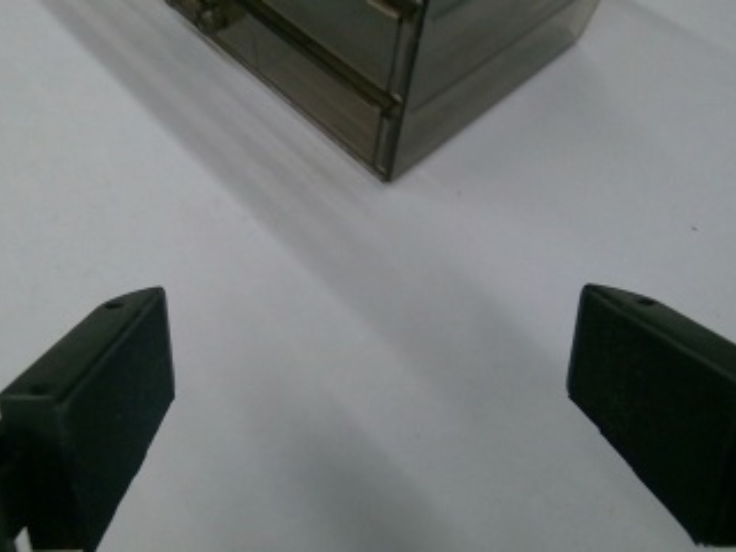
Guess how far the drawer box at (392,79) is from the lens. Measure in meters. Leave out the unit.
0.160

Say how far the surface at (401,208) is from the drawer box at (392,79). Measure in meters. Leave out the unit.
0.050

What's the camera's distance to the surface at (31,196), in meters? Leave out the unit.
0.181

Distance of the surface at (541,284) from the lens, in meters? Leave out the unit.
0.185

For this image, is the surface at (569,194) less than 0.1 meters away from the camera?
No.

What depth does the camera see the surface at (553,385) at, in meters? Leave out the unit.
0.168

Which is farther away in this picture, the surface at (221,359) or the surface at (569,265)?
surface at (569,265)

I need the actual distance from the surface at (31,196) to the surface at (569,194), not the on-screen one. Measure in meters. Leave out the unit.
0.210

